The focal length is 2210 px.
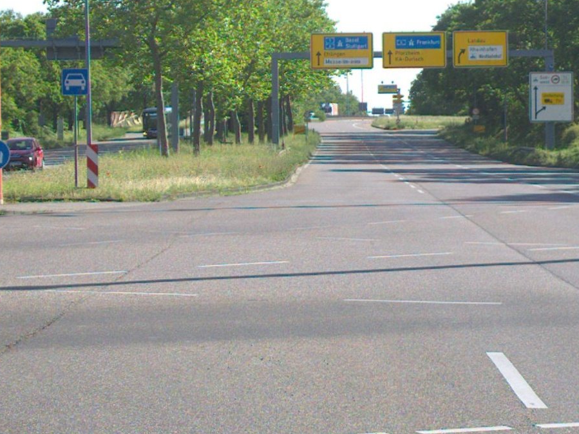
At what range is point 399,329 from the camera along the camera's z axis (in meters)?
17.5

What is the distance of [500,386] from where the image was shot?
537 inches

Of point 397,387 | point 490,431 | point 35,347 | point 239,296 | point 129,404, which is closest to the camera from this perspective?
point 490,431

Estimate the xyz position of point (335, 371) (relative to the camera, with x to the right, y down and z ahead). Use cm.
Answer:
(30, 100, 1442)

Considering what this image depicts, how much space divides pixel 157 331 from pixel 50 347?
4.35 feet

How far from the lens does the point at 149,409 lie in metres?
12.5

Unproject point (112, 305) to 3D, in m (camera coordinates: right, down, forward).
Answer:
(-1.58, 0.78, 19.67)

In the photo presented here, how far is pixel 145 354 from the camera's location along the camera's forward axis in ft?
50.9

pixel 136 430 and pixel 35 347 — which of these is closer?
pixel 136 430

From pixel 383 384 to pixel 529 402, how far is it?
114cm

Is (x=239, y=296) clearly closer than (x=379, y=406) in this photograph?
No

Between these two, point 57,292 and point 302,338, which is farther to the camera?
point 57,292

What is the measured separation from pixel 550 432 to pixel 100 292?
33.1ft

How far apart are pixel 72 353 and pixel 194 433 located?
3.98m

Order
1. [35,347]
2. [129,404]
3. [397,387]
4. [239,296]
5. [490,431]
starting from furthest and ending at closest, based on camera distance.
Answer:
[239,296] > [35,347] > [397,387] > [129,404] > [490,431]

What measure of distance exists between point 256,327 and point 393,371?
3361 mm

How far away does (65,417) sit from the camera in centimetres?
1238

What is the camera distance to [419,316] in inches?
740

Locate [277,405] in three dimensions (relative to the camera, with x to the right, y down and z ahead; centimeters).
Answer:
(-7, 109, 1291)

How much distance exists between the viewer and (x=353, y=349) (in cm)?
1596

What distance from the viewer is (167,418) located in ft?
40.2

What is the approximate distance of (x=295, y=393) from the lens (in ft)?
43.5

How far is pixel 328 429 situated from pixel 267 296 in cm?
893
